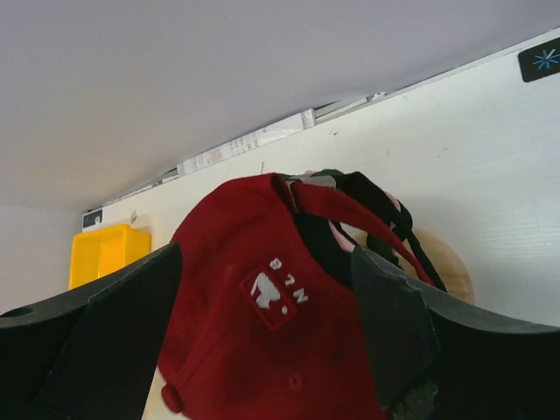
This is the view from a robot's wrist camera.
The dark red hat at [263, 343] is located 5.1 cm from the end effector's fingertips.
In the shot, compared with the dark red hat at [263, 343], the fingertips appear higher.
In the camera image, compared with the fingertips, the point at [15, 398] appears lower.
